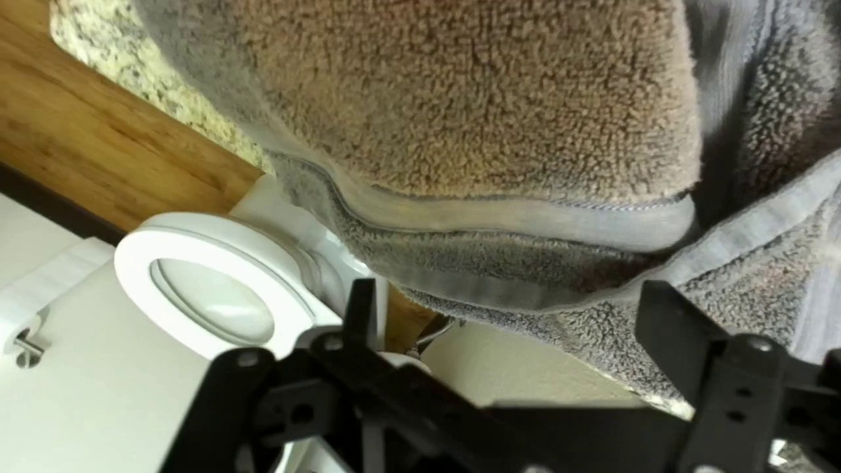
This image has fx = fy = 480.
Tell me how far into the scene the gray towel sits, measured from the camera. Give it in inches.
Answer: 6.1 in
